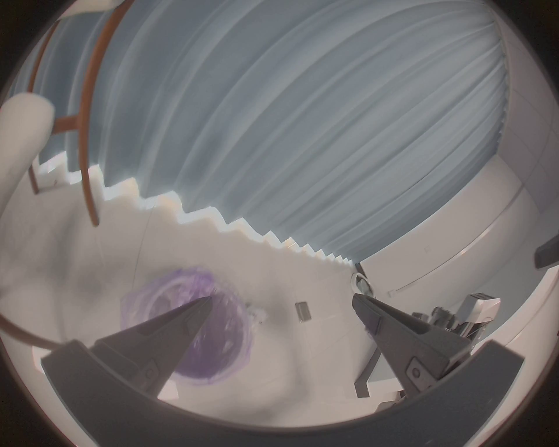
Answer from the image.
(1) What depth would a depth sensor at the camera report for point (x=269, y=194)?
Solution: ~71.9 centimetres.
(2) What depth would a depth sensor at the camera report for point (x=302, y=283)?
Solution: ~94.5 centimetres.
(3) What depth would a depth sensor at the camera report for point (x=191, y=276)?
Solution: ~29.8 centimetres.
(4) What depth would a depth sensor at the camera report for point (x=193, y=198)?
Solution: ~57.4 centimetres.
(5) What depth would a depth sensor at the camera report for point (x=289, y=152)?
Solution: ~50.8 centimetres.
(6) What depth would a depth sensor at the camera report for point (x=258, y=120)?
Solution: ~43.4 centimetres.
